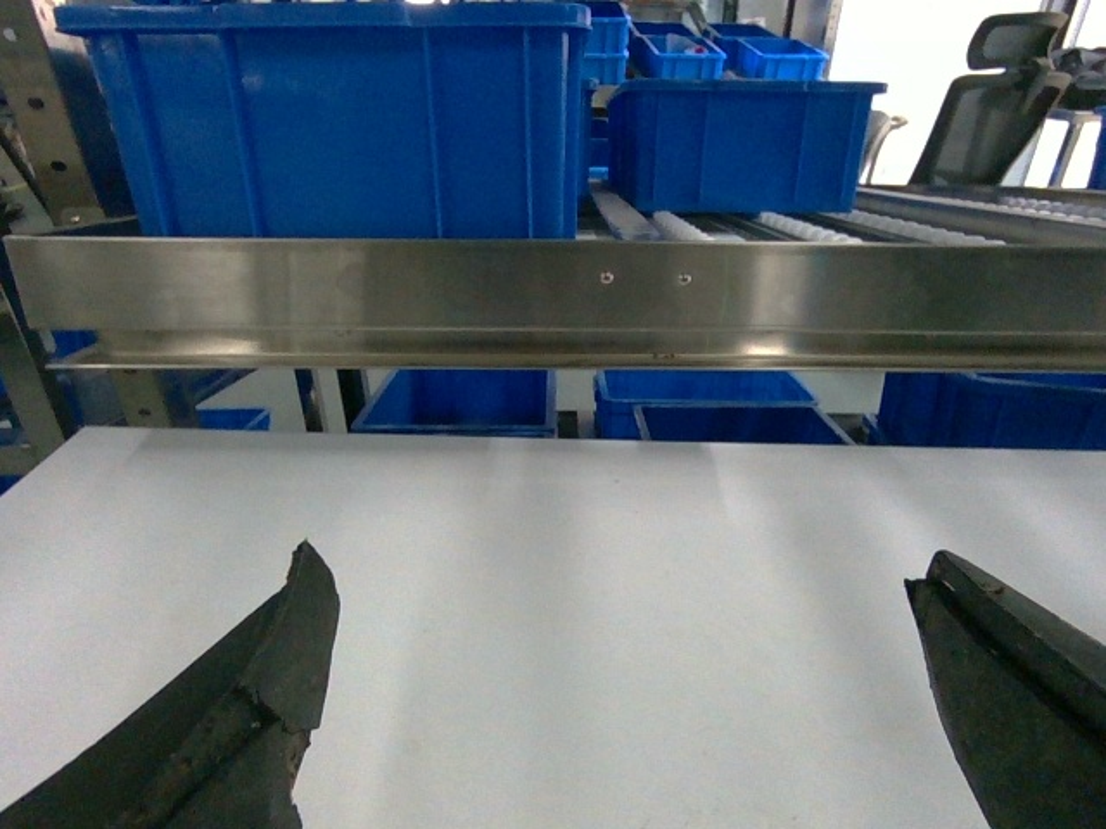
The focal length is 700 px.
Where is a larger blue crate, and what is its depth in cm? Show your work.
Position in the image: (330, 113)
Endpoints: (111, 119), (576, 119)
Span in the image = 576 - 111 = 465 px
Physical span ≈ 32.9 cm
Depth = focal length × physical span / span in the image = 700 × 32.9 / 465 = 49.5 cm
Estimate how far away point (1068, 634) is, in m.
0.083
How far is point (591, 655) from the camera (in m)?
0.415
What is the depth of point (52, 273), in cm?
51.3
